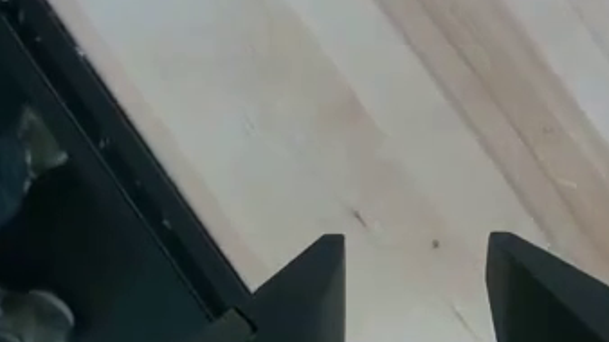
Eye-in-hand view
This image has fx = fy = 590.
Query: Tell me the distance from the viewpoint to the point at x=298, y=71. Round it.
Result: Depth: 15 centimetres.
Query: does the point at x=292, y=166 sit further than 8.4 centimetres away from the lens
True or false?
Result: true
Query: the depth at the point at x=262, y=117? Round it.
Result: Looks like 16 centimetres.
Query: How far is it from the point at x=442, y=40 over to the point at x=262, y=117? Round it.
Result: Roughly 5 centimetres in a straight line.
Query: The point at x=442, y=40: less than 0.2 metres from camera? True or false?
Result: true
